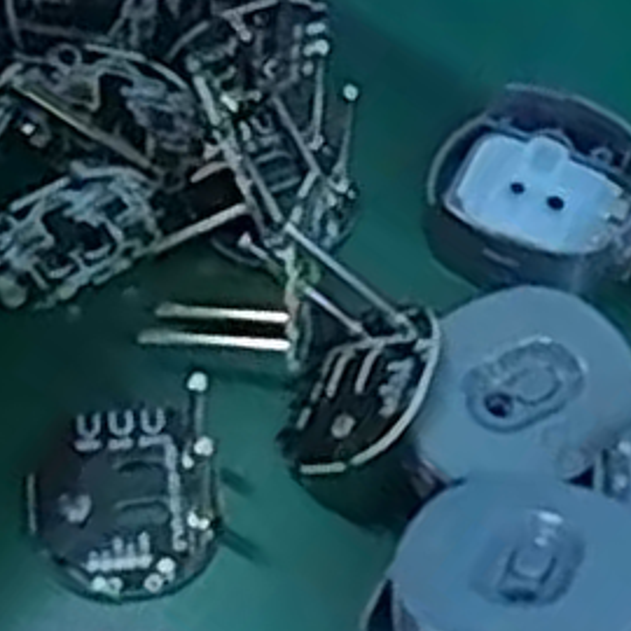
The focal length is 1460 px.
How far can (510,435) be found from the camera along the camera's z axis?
0.170m

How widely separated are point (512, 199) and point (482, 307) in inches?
0.91

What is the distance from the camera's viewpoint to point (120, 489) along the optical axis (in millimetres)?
177

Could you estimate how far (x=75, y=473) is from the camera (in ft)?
0.584

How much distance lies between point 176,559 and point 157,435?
1.7cm

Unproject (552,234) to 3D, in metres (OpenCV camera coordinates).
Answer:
(0.031, -0.011, 0.192)

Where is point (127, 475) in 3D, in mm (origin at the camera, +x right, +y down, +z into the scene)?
(-23, 20, 178)

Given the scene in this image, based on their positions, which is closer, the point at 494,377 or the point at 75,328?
the point at 494,377

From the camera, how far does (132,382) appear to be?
0.195 metres

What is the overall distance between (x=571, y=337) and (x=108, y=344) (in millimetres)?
62

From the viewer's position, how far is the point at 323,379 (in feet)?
0.595

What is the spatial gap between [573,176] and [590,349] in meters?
0.031

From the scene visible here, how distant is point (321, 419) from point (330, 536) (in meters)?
0.014

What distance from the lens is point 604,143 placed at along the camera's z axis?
0.197 metres

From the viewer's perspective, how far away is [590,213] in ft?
0.631

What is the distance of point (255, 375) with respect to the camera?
7.43 inches

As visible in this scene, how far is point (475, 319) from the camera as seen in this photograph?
0.176 meters

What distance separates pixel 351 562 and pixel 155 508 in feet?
0.080

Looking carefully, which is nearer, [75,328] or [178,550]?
[178,550]

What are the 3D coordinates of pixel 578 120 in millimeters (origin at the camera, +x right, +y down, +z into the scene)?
(36, -27, 199)
